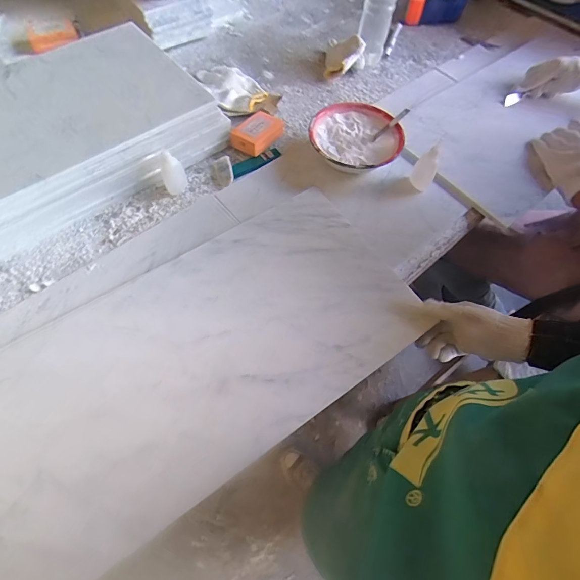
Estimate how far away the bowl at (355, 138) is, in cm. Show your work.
Opposite edges: (308, 138), (404, 138)
True size ≈ 17.5 cm
Size in the image = 404 − 308 = 96 px
Focal length ≈ 340 px
Depth = focal length × true size ÷ size in the image = 340 × 17.5 ÷ 96 = 62.0 cm
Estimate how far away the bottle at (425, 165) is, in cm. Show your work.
Opposite edges: (437, 145), (415, 189)
True size ≈ 8.5 cm
Size in the image = √((437 − 415)² + (189 − 145)²) = 49 px
Depth = focal length × true size ÷ size in the image = 340 × 8.5 ÷ 49 = 59.0 cm
